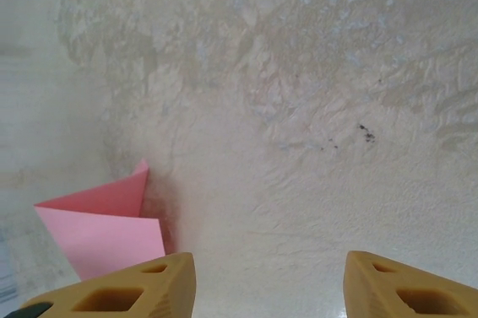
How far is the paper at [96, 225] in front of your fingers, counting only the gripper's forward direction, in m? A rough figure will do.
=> 0.13 m
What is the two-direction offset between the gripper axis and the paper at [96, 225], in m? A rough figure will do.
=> left by 0.13 m; down by 0.09 m
